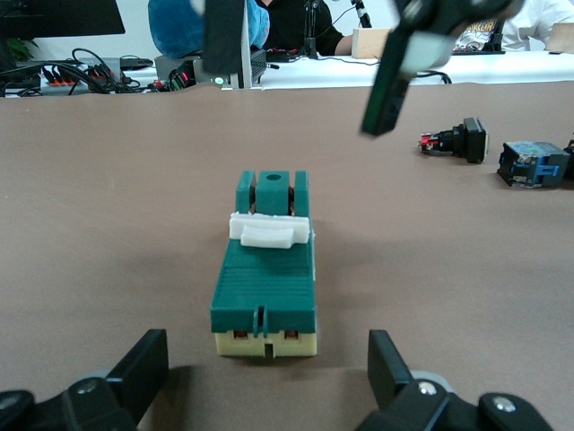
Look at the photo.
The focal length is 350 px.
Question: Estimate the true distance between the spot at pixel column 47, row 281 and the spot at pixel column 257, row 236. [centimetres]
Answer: 13.8 centimetres

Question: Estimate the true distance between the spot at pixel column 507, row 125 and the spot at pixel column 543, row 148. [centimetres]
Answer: 19.2 centimetres

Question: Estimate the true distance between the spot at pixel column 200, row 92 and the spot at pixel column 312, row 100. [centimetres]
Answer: 23.7 centimetres

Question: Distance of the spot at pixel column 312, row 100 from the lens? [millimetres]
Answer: 609 millimetres

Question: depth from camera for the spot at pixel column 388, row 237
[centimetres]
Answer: 23.5 centimetres

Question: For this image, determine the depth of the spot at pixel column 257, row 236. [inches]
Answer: 6.2 inches

